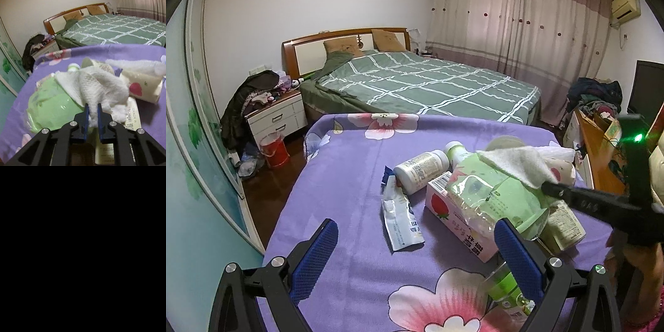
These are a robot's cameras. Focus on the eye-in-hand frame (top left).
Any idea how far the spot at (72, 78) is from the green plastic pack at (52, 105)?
~6.1 centimeters
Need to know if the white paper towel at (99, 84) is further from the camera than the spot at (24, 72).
No
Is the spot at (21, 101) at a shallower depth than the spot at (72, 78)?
No
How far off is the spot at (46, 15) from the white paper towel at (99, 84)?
Somewhere around 233.6 centimeters.
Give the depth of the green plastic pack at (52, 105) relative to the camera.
Roughly 14.1 centimeters.
